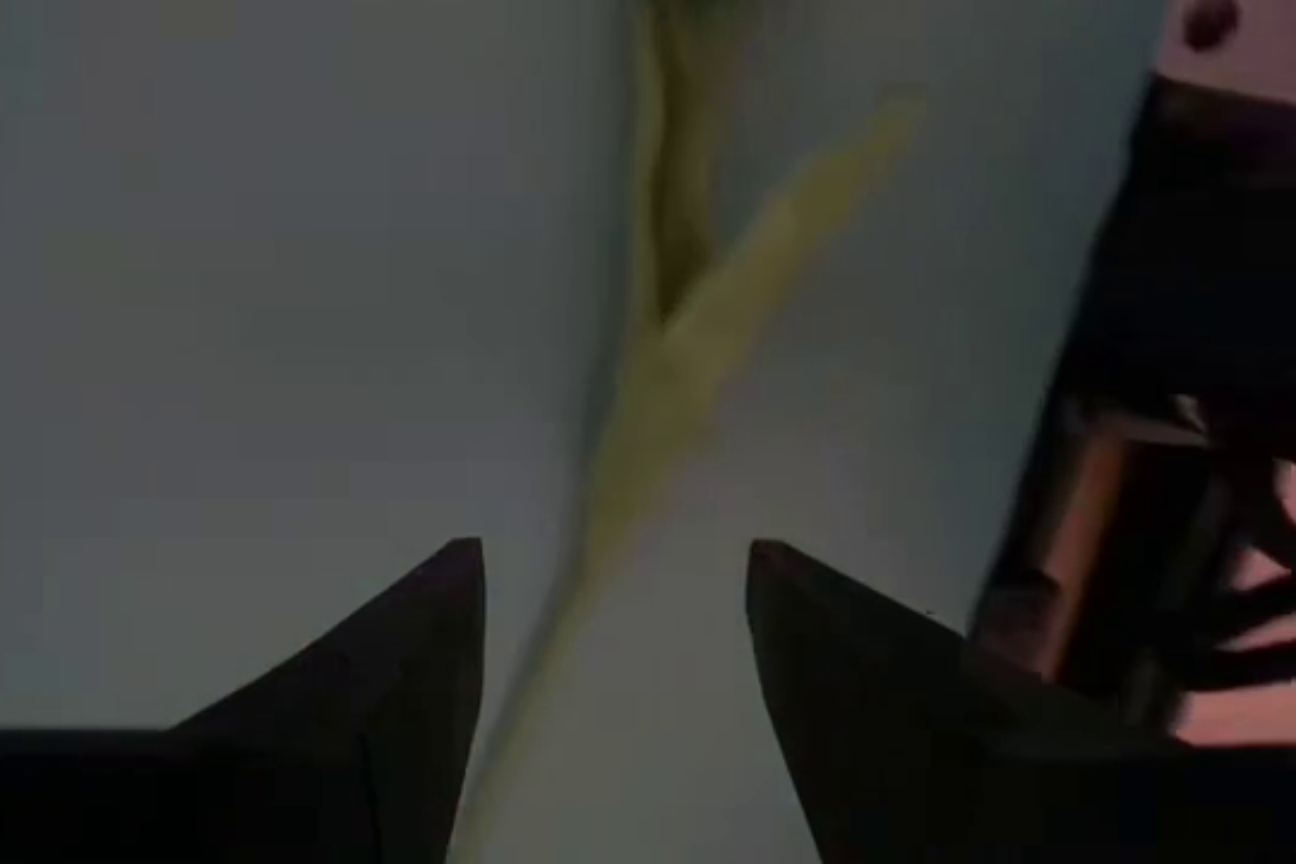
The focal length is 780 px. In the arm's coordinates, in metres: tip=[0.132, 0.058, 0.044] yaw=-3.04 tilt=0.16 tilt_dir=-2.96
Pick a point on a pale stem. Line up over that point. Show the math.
Pale stem: at (651, 409)
Where the gripper would land: (562, 446)
Gap right in the picture ≈ 0.018 m
Gap up in the picture ≈ 0.007 m
Picture right, in the arm's axes = (cos(yaw), sin(yaw)) = (cos(-3.04), sin(-3.04)) = (-0.995, -0.101)
Picture up, in the arm's axes = (-sin(yaw), cos(yaw)) = (0.101, -0.995)
Move = gap right × picture right + gap up × picture up = 0.018 × (-0.995, -0.101) + 0.007 × (0.101, -0.995) = (-0.017, -0.009) m
Target = tip + move = (0.132, 0.058) + (-0.017, -0.009) = (0.115, 0.049) m
Distance to move = √((-0.017)² + (-0.009)²) = 0.019 m
Lined up to begin with (within 0.02 m)? 0.019 < 0.02, so yes
